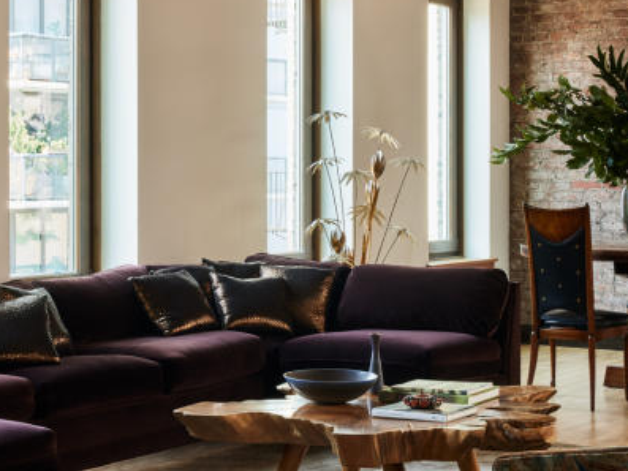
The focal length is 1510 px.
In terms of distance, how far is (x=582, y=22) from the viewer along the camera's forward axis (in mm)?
10956

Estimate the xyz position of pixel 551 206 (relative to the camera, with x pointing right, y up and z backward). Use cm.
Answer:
(175, 22, -1115)

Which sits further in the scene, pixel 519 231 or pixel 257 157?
pixel 519 231

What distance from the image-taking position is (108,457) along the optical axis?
594cm

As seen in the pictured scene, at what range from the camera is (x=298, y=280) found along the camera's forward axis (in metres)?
7.50

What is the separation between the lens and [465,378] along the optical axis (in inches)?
277

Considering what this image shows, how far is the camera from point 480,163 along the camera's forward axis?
36.2 ft

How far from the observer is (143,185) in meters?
7.82

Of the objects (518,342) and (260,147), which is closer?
(518,342)

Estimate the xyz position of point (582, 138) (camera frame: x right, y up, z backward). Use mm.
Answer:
(1491, 540, -8360)

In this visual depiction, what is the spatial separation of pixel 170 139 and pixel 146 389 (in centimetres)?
220

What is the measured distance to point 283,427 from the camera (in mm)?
5002

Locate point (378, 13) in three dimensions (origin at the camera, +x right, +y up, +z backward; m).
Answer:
(0.42, 1.45, -9.77)

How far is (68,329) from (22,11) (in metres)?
1.80

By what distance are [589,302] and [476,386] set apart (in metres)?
2.54

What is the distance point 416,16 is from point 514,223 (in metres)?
1.96

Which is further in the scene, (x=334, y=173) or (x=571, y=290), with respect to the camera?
(x=334, y=173)

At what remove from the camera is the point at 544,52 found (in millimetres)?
11103

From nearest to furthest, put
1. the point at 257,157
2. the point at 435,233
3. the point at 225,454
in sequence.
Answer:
the point at 225,454 → the point at 257,157 → the point at 435,233

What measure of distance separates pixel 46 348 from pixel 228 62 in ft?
9.38

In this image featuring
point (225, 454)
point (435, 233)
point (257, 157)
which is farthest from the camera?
point (435, 233)

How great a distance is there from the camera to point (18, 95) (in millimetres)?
7425

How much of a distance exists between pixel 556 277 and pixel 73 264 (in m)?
2.54
